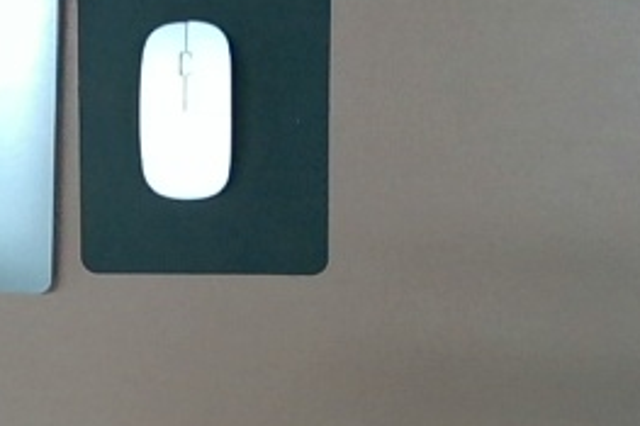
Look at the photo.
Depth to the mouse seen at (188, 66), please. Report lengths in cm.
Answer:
60.4 cm
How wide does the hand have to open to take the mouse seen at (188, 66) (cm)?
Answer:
6.0 cm
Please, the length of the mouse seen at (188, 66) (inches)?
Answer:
4.5 in
